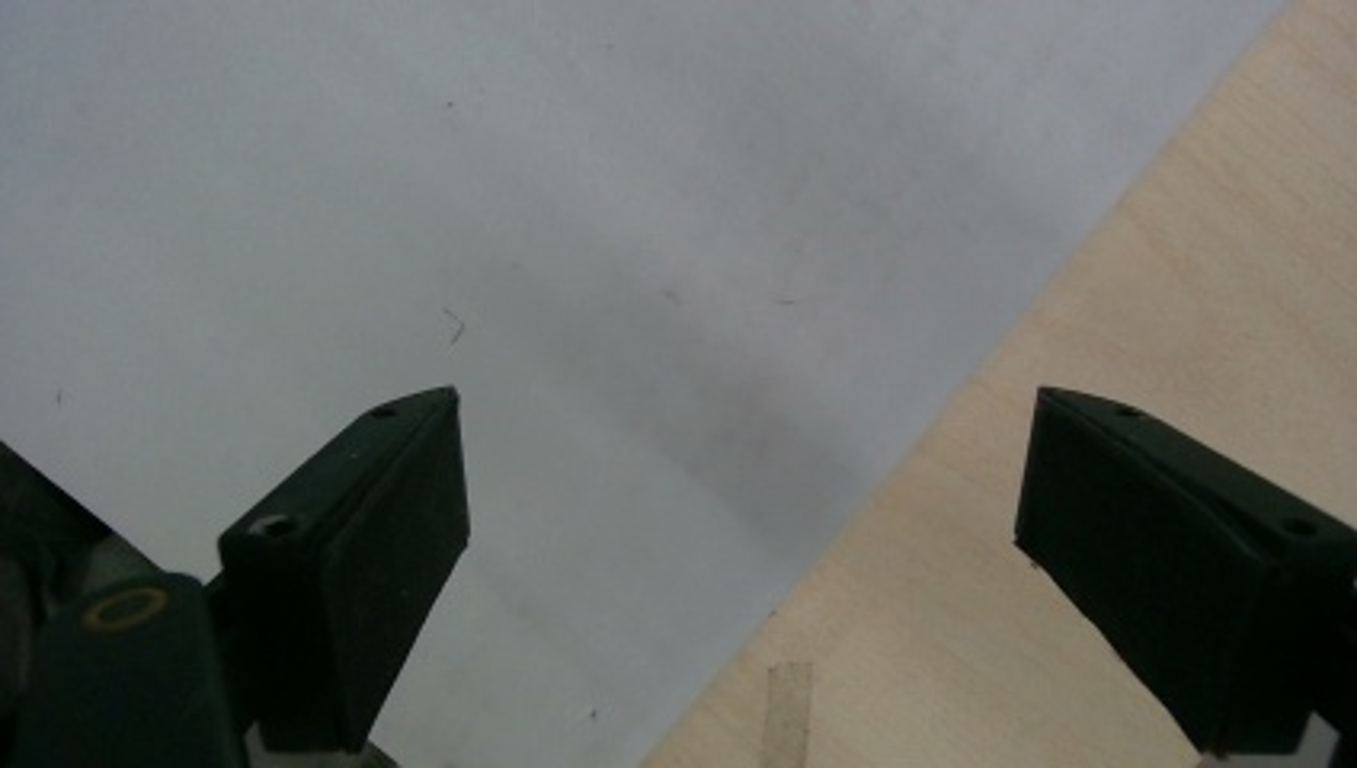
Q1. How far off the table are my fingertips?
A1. The tool tip's height over the table is 7.8 centimetres.

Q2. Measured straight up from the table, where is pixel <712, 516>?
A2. Measured up from the table, pixel <712, 516> is at 2.1 centimetres.

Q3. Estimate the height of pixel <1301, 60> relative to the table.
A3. Pixel <1301, 60> is 0.0 centimetres above the table.

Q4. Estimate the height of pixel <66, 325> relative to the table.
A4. Measured up from the table, pixel <66, 325> is at 1.8 centimetres.

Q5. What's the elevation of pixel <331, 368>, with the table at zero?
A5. Measured up from the table, pixel <331, 368> is at 1.9 centimetres.

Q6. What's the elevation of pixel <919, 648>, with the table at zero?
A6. Relative to the table, the height of pixel <919, 648> is 0.0 centimetres.

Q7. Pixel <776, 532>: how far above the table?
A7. Measured up from the table, pixel <776, 532> is at 2.1 centimetres.

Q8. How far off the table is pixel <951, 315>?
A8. Measured up from the table, pixel <951, 315> is at 2.1 centimetres.

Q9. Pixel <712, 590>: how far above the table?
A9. Pixel <712, 590> is 2.1 centimetres above the table.

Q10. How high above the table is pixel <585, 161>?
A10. Pixel <585, 161> is 2.0 centimetres above the table.

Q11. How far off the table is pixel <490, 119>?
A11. Measured up from the table, pixel <490, 119> is at 2.0 centimetres.

